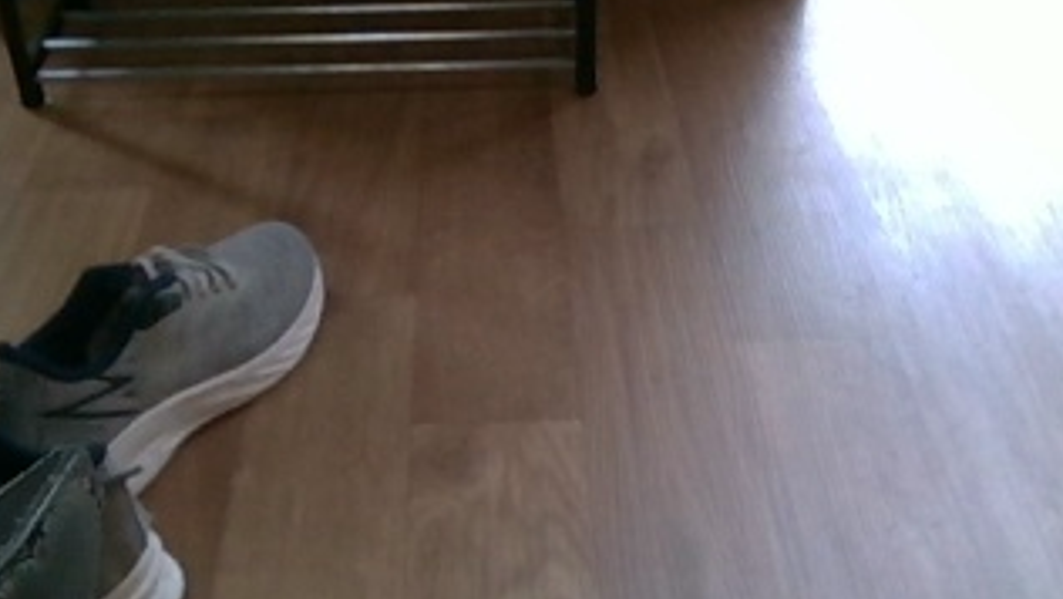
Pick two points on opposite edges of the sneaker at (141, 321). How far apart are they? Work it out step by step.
True size: about 11.0 cm
Edge pixels: (99, 269), (217, 416)
Size in pixels = sqrt((217 - 99)^2 + (416 - 269)^2) = 189 px
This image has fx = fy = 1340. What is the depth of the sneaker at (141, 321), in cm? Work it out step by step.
Distance from the camera = focal length * true size / size in pixels = 1340 * 11.0 / 189 = 78.0 cm
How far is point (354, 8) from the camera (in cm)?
127.5
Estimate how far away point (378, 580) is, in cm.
71.4
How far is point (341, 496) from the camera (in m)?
0.762
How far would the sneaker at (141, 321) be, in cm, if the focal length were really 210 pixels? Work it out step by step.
Distance from the camera = focal length * true size / size in pixels = 210 * 11.0 / 189 = 12.2 cm
